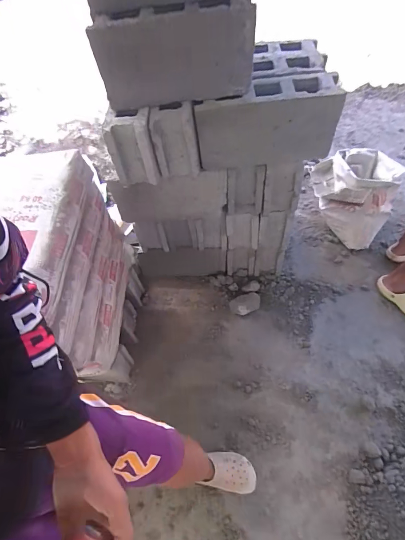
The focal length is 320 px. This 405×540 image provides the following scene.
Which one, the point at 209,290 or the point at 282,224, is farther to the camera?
the point at 209,290

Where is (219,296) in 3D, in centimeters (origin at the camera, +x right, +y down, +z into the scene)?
(8.1, 13.3, 158.6)

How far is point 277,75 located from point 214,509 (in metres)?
1.445

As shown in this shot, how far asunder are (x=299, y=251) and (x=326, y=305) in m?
0.361

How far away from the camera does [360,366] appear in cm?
134.5

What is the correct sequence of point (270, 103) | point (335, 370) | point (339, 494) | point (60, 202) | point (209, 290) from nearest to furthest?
point (60, 202), point (270, 103), point (339, 494), point (335, 370), point (209, 290)

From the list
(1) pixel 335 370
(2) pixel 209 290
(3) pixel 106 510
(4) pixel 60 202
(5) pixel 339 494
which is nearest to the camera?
(3) pixel 106 510

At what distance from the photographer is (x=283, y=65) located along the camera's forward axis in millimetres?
1131

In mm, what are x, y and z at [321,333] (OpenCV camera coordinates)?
(525, 281, 1440)

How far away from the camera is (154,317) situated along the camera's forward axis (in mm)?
1561

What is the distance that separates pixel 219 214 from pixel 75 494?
1.048m

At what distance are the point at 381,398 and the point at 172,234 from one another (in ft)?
3.471

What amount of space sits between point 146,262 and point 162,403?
2.151 ft

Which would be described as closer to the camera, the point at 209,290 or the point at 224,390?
the point at 224,390

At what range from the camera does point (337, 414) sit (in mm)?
1218

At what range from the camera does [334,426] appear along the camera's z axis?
1198mm

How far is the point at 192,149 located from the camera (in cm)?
104.8

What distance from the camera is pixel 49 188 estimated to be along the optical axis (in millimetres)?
863

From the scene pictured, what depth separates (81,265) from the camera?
91.5 centimetres

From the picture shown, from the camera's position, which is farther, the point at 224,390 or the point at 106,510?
the point at 224,390

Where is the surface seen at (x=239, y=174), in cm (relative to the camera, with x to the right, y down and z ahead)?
(12.5, -32.9, 114.1)

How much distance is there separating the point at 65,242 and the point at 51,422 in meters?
0.522

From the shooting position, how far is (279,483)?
1.105 meters
